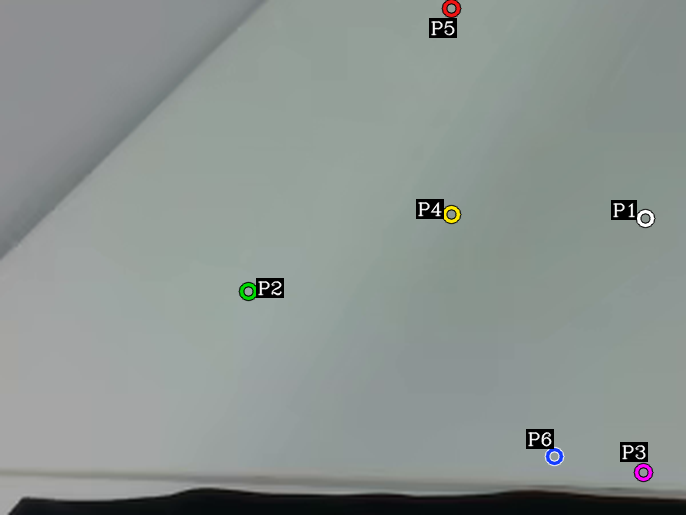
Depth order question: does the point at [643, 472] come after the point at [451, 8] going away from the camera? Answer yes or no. no
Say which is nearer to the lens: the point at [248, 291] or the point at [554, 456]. the point at [554, 456]
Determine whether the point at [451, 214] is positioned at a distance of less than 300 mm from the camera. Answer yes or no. no
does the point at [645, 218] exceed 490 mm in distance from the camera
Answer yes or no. yes
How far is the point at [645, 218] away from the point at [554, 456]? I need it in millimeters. 150 mm
